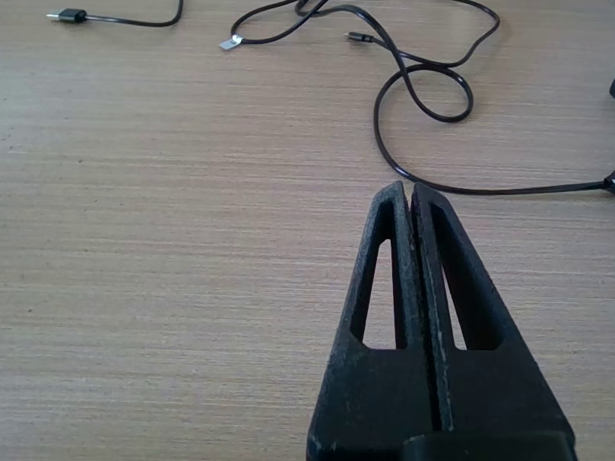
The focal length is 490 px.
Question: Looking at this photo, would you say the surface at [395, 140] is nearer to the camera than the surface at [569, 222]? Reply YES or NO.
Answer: NO

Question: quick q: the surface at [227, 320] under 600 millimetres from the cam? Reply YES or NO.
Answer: YES

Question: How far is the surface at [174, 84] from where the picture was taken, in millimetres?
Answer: around 380 millimetres

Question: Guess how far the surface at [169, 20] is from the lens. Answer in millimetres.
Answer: around 428 millimetres

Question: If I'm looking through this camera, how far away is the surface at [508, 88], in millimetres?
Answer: around 356 millimetres

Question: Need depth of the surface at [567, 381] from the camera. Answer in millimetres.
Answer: around 230 millimetres

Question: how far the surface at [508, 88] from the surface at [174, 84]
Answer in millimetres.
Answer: around 252 millimetres

